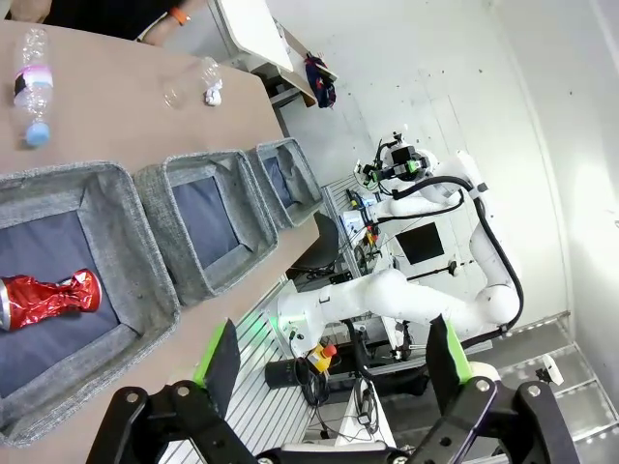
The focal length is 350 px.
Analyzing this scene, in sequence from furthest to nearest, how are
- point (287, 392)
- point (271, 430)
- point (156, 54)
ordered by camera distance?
point (287, 392)
point (271, 430)
point (156, 54)

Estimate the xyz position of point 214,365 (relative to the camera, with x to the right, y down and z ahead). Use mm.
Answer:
(-34, 44, 112)

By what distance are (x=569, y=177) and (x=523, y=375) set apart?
6.490 ft

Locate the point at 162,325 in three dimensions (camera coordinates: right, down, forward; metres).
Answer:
(-0.194, 0.113, 0.411)

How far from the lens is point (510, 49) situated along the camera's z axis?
2819mm

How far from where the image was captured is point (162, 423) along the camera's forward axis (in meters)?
0.088

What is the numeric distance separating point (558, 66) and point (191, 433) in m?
3.221

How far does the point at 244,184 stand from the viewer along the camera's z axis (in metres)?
0.723

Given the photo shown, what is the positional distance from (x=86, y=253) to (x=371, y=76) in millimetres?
3537

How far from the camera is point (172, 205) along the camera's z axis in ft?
1.504

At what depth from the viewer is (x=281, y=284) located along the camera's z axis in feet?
3.805

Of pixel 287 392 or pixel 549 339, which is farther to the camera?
pixel 549 339

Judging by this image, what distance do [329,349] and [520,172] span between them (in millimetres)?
3049

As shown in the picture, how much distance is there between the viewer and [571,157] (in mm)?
2465

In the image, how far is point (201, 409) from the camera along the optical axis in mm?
89

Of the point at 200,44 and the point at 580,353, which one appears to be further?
the point at 580,353

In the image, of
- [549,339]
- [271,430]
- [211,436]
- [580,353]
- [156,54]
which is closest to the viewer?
[211,436]

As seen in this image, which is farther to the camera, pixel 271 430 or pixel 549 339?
pixel 549 339

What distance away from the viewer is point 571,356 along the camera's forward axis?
277.8cm

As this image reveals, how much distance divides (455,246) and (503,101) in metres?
1.581

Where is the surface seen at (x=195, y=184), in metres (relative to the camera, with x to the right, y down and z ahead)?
(-0.226, -0.101, 0.644)

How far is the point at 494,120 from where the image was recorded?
10.119ft

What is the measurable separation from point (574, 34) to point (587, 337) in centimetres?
284.8
